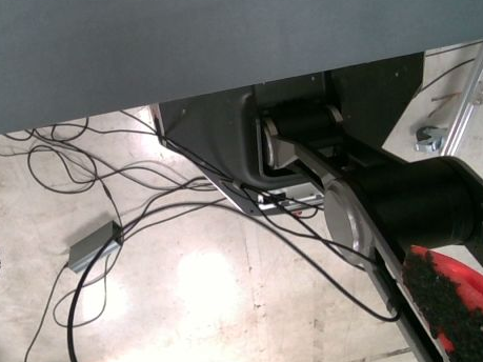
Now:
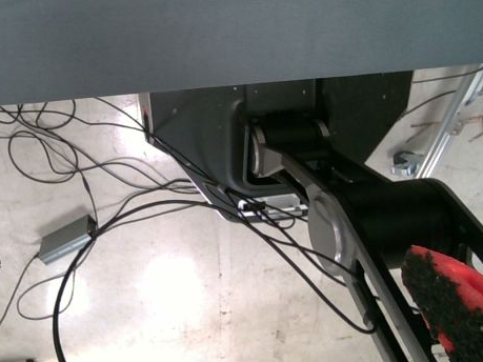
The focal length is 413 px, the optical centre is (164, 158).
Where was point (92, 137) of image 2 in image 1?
[107, 144]
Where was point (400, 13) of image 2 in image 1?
[373, 2]
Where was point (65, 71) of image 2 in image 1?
[47, 97]
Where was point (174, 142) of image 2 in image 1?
[186, 143]
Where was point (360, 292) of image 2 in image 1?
[381, 279]
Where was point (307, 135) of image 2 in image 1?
[320, 121]
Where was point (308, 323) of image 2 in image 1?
[346, 310]
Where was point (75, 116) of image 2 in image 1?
[88, 126]
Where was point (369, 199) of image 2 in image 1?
[383, 184]
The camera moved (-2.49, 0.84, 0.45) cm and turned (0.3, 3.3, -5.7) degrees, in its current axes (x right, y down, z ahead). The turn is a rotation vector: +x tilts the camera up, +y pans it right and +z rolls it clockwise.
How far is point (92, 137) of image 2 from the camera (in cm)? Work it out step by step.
Same point in image 1: (107, 144)
Lens distortion: small
Corrected for the turn = (107, 144) rotated by (-0.3, -3.3, 5.7) degrees = (84, 139)
Parallax in x = 84 − 92 = -8 px, too small to triangulate
Estimated depth ≈ 139.0 cm
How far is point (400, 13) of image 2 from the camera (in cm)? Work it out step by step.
Same point in image 1: (373, 2)
Lens distortion: small
Corrected for the turn = (373, 2) rotated by (-0.3, -3.3, 5.7) degrees = (357, 28)
Parallax in x = 357 − 400 = -43 px
Pixels from centre = 357 − 164 = 193 px
Depth = (focal length × move right − pixels from centre × move ahead) / parallax = (413 × (-2.49) − 193 × 0.45) / (-43) = (-1028.37 − 86.85) / (-43) = -1115.22 / (-43) = 25.9 cm
